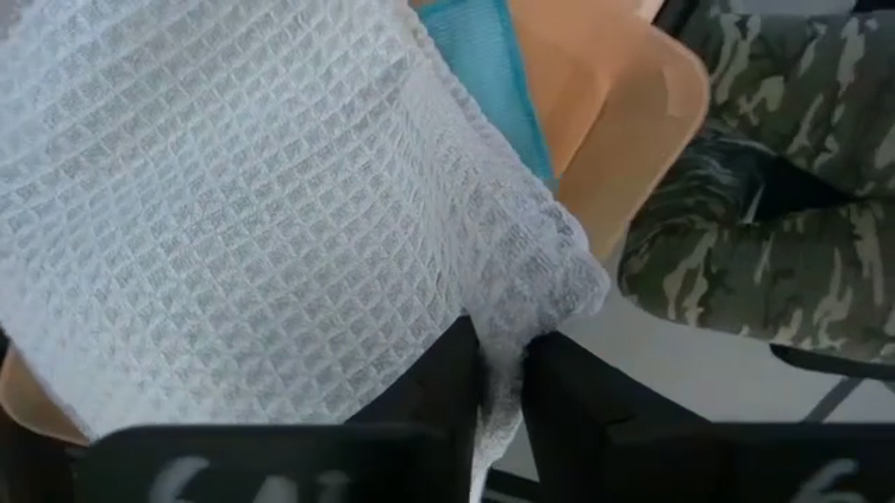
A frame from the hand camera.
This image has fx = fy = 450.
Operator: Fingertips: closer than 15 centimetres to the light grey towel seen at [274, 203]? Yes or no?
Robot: yes
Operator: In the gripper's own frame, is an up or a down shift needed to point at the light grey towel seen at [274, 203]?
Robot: up
